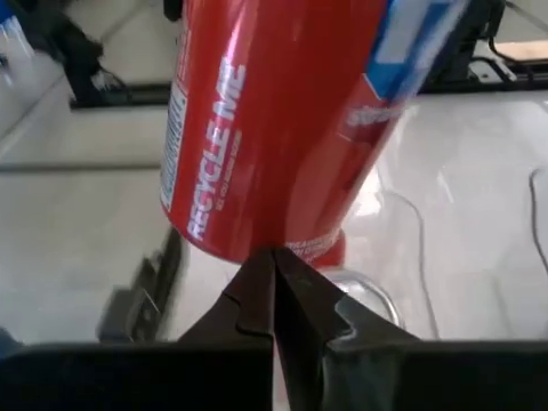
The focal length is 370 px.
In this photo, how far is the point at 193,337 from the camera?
2.33 inches

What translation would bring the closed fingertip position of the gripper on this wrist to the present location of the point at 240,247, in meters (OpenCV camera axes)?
(-0.011, -0.006, 0.002)

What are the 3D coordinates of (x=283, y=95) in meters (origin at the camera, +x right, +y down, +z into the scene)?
(0.002, -0.025, 0.084)

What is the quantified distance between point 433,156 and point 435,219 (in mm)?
116

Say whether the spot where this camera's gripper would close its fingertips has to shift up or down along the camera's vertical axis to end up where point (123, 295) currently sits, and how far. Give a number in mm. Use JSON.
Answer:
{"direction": "down", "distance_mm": 56}

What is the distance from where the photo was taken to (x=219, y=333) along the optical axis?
0.196 feet

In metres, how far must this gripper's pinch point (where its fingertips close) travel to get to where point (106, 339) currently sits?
0.22

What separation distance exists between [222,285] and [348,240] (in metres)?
0.14

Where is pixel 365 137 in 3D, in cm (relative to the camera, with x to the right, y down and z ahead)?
(2.3, -1.7, 9.8)

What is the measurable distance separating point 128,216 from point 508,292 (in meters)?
1.39

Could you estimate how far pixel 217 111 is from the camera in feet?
0.29

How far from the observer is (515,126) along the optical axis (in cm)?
53.2

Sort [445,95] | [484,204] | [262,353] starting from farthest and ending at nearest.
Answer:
[445,95] > [484,204] > [262,353]

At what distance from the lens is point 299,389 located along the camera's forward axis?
0.08 metres

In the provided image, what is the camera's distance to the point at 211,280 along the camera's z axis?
1.193 feet

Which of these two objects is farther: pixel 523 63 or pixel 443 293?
pixel 523 63

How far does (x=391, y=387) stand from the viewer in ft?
0.13

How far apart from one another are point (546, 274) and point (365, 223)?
0.534 ft

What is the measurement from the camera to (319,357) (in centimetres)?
6.3

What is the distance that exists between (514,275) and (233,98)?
1.190 feet

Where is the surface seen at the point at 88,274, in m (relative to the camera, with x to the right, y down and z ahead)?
(-0.658, 0.245, 1.256)

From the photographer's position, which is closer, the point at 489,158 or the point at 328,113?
the point at 328,113

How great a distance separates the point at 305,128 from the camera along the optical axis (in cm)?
8.9

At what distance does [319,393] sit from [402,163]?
1.496 feet

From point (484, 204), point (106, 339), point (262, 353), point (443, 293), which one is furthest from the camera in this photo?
point (484, 204)

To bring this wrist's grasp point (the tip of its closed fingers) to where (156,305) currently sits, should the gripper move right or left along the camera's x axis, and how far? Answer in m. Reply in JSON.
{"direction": "left", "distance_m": 0.111}
